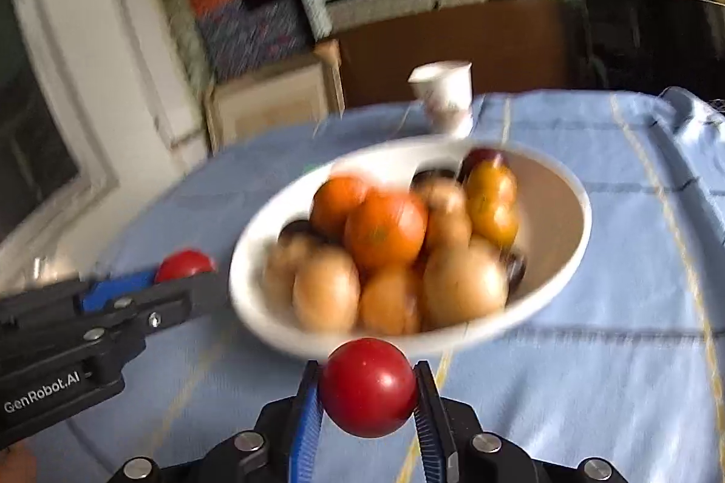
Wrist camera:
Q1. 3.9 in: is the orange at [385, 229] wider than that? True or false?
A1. false

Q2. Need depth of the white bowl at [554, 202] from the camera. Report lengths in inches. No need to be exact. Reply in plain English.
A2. Measured from the camera, the white bowl at [554, 202] is 10 in away.

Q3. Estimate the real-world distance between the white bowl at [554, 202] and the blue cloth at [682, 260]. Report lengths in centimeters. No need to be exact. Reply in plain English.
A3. Measured point to point, the white bowl at [554, 202] and the blue cloth at [682, 260] are 11 cm apart.

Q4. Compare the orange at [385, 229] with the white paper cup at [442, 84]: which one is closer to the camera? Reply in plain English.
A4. Between the orange at [385, 229] and the white paper cup at [442, 84], the one closer to the camera is the orange.

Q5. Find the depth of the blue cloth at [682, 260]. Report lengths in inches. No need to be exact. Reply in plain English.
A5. The blue cloth at [682, 260] sits 8 in from the camera.

